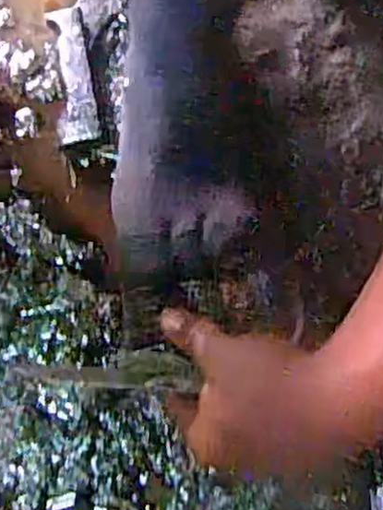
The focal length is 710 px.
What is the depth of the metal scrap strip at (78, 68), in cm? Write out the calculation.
Edge pixels: (61, 9), (83, 143)
Real span ≈ 10.6 cm
Span in pixels = √((83 − 61)² + (143 − 9)²) = 136 px
Distance from the camera = focal length × real span / span in pixels = 710 × 10.6 / 136 = 55.3 cm
